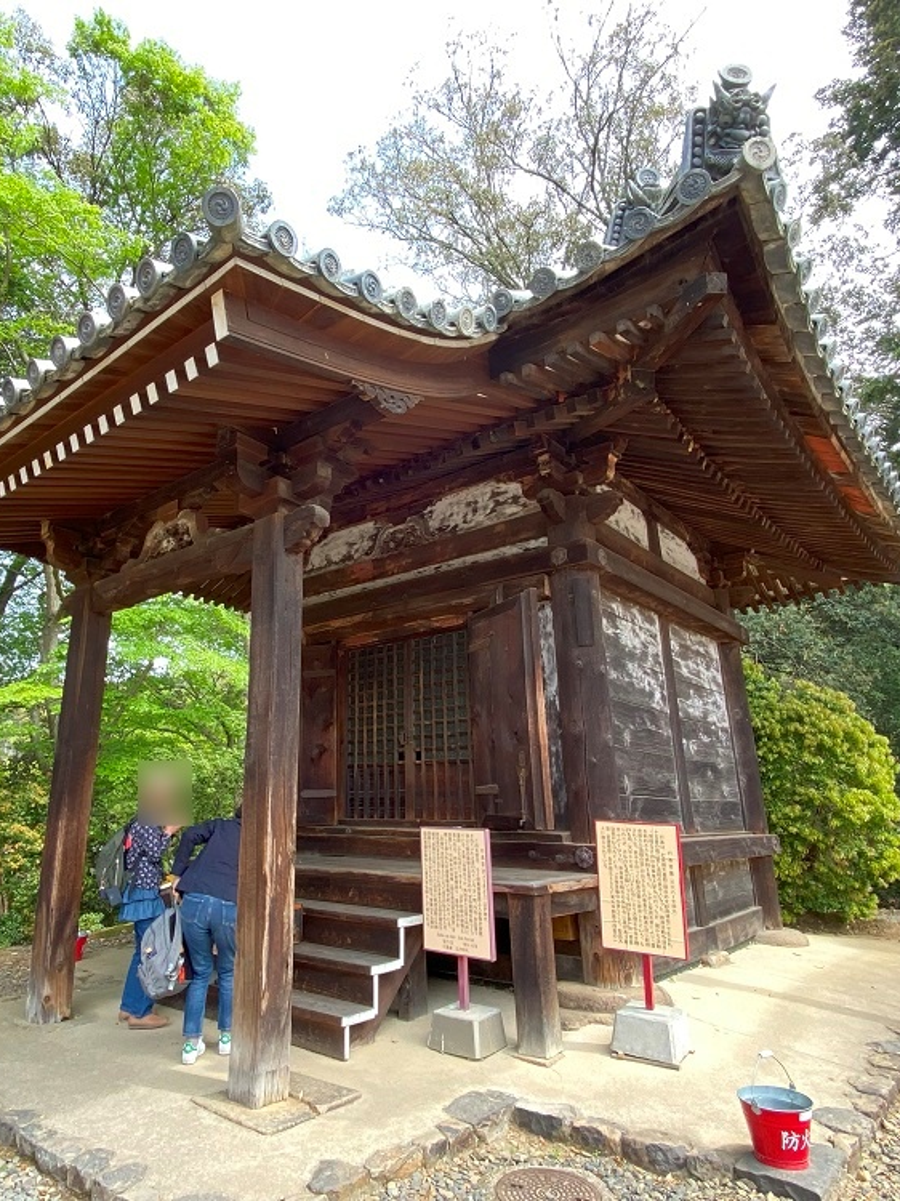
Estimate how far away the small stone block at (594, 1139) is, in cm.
318.4
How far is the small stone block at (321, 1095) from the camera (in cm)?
360.0
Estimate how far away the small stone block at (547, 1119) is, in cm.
334.2
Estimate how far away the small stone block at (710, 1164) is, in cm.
292.8
